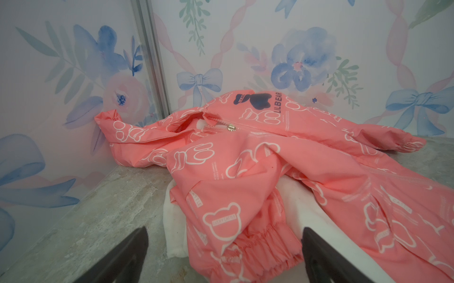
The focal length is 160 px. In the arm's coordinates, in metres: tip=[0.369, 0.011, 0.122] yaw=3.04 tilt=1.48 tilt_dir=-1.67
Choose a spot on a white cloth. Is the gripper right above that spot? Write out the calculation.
White cloth: pixel (172, 220)
Going straight down, the gripper lands at: (223, 275)
Error right in the image ≈ -0.063 m
Error up in the image ≈ 0.067 m
Image right, in the arm's axes = (cos(yaw), sin(yaw)) = (cos(3.04), sin(3.04)) = (-0.995, 0.101)
Image up, in the arm's axes = (-sin(yaw), cos(yaw)) = (-0.101, -0.995)
Move = error right × image right + error up × image up = -0.063 × (-0.995, 0.101) + 0.067 × (-0.101, -0.995) = (0.056, -0.073) m
Goal = tip + move = (0.369, 0.011) + (0.056, -0.073) = (0.425, -0.062) m
Distance to move = √(0.056² + (-0.073)²) = 0.092 m
Lined up (within 0.02 m)? 0.092 ≥ 0.02, so no
